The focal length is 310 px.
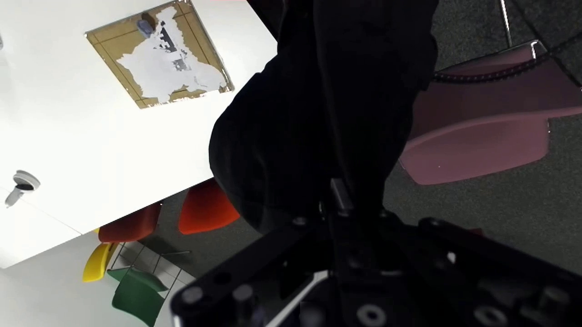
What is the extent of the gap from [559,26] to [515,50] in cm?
50.7

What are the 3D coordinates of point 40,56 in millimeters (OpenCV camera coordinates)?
(-624, -270, 791)

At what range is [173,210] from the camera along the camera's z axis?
8.862 ft

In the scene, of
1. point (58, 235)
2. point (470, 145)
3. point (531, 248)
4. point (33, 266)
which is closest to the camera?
point (470, 145)

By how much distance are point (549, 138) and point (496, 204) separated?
0.513m

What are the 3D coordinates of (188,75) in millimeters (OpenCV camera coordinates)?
(-229, -207, 731)

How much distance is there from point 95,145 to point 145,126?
253 millimetres

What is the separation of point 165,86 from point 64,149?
568mm

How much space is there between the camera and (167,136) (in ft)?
2.975

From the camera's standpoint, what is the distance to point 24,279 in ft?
8.134

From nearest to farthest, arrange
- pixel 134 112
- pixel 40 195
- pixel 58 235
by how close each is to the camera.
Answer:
pixel 134 112, pixel 40 195, pixel 58 235

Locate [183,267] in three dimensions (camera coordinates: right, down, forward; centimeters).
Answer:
(-117.4, 119.3, 353.9)

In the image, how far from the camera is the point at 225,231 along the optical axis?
9.058 ft

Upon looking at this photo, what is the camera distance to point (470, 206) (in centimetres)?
187.6

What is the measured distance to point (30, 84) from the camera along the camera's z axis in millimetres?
870

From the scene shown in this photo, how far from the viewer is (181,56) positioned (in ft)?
2.293

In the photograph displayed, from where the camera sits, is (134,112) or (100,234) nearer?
(134,112)

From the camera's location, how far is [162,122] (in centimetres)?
86.7

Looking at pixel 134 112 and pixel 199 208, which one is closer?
pixel 134 112

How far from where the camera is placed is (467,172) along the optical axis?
1104 millimetres

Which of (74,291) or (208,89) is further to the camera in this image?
(74,291)

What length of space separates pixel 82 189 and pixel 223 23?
3.292 feet

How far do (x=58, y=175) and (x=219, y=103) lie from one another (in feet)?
2.799
